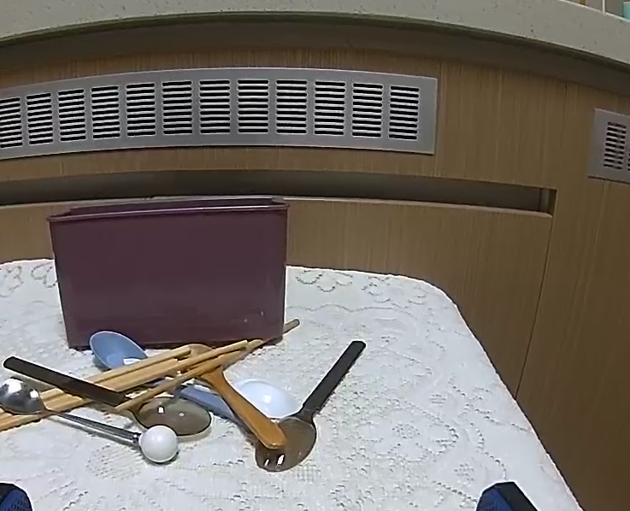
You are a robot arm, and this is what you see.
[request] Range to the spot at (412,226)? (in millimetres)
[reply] Its depth is about 551 mm.
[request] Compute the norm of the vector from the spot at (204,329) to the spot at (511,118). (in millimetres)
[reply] Around 381 mm.
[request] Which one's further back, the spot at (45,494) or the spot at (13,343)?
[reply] The spot at (13,343) sits farther back.
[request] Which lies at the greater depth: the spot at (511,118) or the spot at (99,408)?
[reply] The spot at (511,118), by depth.
